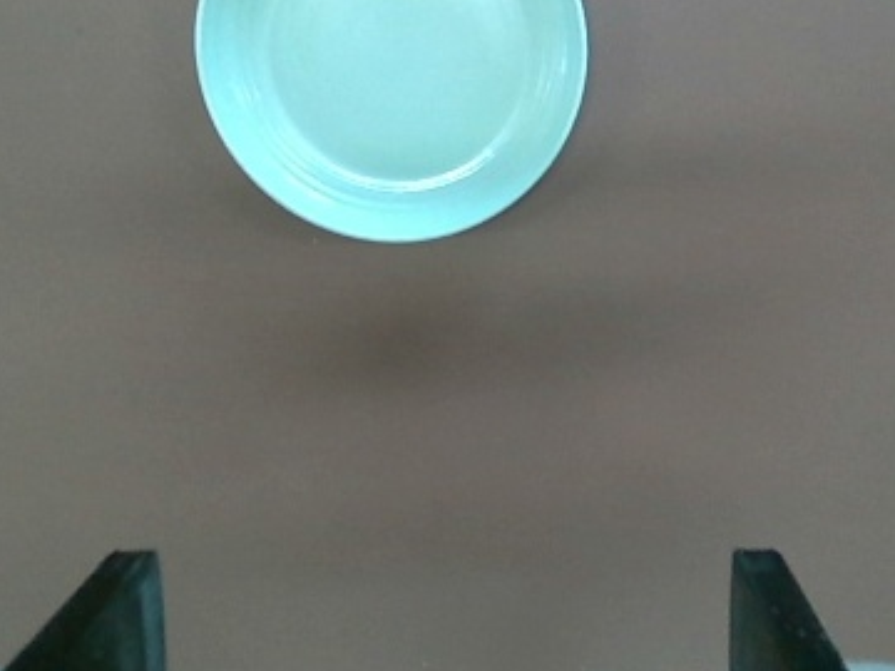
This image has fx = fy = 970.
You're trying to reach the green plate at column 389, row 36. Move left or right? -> left
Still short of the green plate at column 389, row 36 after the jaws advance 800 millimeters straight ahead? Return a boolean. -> false
